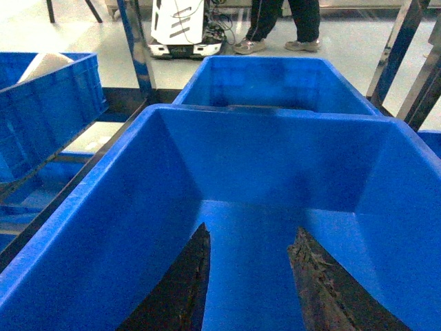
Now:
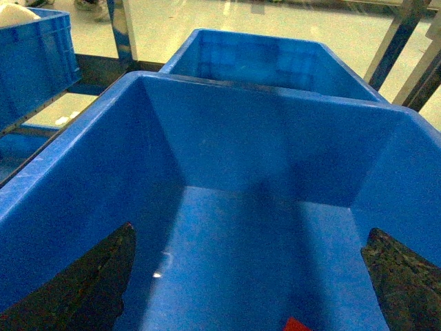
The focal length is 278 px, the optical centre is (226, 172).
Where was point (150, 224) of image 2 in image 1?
[172, 235]
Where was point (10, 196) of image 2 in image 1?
[65, 211]
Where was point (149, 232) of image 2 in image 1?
[171, 241]
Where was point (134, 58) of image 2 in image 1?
[152, 86]
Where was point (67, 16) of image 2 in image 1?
[95, 56]
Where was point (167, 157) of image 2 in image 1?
[184, 175]
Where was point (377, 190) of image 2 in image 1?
[376, 195]
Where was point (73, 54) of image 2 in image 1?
[100, 88]
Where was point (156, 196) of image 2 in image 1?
[176, 210]
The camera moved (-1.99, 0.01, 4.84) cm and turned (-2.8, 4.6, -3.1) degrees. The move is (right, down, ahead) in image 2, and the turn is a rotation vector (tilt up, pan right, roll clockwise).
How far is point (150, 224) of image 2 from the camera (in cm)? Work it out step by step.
Same point in image 1: (172, 235)
Lens distortion: small
With the camera's turn undone = (172, 235) rotated by (2.8, -4.6, 3.1) degrees = (146, 218)
Shift in y = 218 - 224 = -6 px, too small to triangulate
Estimated depth ~ 37.5 cm
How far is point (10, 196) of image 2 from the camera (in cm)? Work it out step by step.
Same point in image 1: (65, 211)
Lens distortion: small
With the camera's turn undone = (65, 211) rotated by (2.8, -4.6, 3.1) degrees = (33, 189)
Shift in x = 33 - 10 = 23 px
Pixels from centre = 33 - 226 = -193 px
Depth = (focal length * move right - pixels from centre * move ahead) / shift = (278 * (-1.99) - (-193) * 4.84) / 23 = (-553.22 - (-934.12)) / 23 = 380.9 / 23 = 16.6 cm
